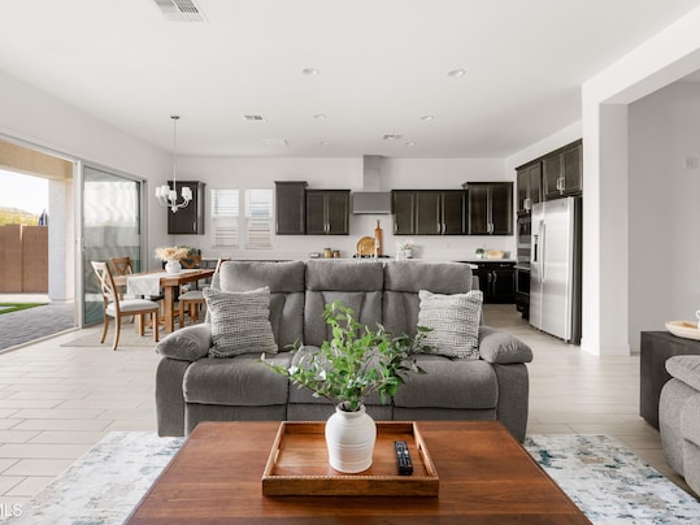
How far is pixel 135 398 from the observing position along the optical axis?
3314 millimetres

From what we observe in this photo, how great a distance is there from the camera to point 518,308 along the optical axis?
280 inches

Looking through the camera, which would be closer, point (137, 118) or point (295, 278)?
point (295, 278)

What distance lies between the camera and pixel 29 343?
5.00 meters

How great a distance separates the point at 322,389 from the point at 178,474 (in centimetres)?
53

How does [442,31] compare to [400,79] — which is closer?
[442,31]

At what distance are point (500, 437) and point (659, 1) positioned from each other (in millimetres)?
3354

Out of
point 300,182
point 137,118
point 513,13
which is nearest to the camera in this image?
point 513,13

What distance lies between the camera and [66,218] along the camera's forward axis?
865 centimetres

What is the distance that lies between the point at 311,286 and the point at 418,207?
551 centimetres

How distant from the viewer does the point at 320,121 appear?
6.15 metres

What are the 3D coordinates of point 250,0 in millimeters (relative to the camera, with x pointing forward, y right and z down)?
(3131, -710, -1856)

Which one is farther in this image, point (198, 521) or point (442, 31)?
point (442, 31)

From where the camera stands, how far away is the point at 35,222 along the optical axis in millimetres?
10307

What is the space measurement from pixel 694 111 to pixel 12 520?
6.43 m

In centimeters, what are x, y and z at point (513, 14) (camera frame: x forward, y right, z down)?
(334, 123, -186)

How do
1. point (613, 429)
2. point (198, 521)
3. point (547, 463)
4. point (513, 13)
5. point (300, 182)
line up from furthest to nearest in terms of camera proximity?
1. point (300, 182)
2. point (513, 13)
3. point (613, 429)
4. point (547, 463)
5. point (198, 521)

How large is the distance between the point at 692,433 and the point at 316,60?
3.87 meters

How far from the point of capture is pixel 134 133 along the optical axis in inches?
267

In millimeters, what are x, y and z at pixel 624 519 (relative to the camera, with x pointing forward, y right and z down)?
(1848, 1118, 1047)

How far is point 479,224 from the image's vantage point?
27.3 feet

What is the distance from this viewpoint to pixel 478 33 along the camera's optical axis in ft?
11.9

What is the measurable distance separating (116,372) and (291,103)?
353 cm
